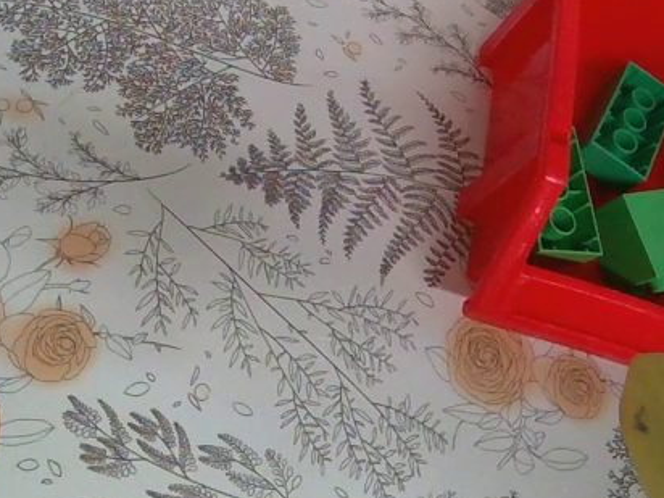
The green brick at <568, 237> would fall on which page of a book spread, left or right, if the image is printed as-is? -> right
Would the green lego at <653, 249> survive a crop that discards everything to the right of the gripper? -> no
